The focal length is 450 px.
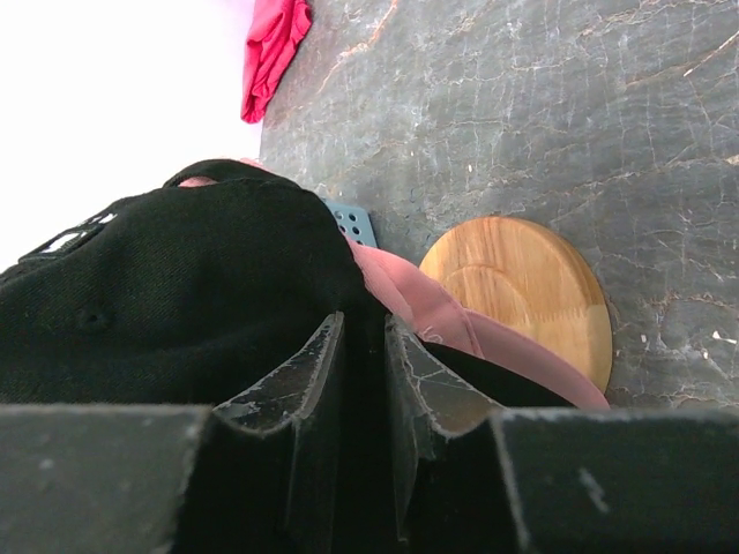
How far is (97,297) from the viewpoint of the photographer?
0.131m

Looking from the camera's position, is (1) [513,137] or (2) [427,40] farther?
(2) [427,40]

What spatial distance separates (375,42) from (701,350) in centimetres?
38.0

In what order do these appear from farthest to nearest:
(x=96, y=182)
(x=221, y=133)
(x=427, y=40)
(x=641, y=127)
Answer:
(x=221, y=133) > (x=96, y=182) > (x=427, y=40) > (x=641, y=127)

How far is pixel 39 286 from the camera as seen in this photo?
5.05 inches

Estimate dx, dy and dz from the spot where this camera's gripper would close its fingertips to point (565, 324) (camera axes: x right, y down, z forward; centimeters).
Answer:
(10.7, 0.8, 9.1)

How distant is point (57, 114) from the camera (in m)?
0.622

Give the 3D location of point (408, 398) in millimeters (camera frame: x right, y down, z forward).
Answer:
(7, 22, 82)

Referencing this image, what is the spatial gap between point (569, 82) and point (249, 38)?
1.473ft

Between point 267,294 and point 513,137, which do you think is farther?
point 513,137

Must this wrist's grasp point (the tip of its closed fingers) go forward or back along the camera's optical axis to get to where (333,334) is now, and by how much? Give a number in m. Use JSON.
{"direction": "back", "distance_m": 0.028}

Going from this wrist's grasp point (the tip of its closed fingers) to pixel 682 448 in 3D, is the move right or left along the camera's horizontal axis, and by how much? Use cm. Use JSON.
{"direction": "right", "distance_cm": 2.5}

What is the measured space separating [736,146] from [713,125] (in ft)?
0.048

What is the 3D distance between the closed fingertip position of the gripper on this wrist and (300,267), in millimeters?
31

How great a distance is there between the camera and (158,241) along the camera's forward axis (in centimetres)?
14.4

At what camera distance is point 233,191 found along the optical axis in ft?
0.533

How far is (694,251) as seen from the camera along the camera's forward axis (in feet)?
0.688

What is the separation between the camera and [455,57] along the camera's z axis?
0.344 meters

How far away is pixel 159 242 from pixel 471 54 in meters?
0.280

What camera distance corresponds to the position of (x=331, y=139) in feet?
1.667

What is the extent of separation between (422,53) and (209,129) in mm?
476

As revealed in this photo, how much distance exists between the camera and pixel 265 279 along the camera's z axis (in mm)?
151

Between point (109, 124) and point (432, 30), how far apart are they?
524 mm

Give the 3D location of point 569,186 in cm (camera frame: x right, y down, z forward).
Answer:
(11.8, -5.4, 26.3)

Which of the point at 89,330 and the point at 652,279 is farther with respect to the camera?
the point at 652,279

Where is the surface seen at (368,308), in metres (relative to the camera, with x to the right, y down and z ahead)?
(0.000, 0.011, 0.158)

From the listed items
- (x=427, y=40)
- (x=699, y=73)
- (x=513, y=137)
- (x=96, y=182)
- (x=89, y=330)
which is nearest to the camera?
(x=89, y=330)
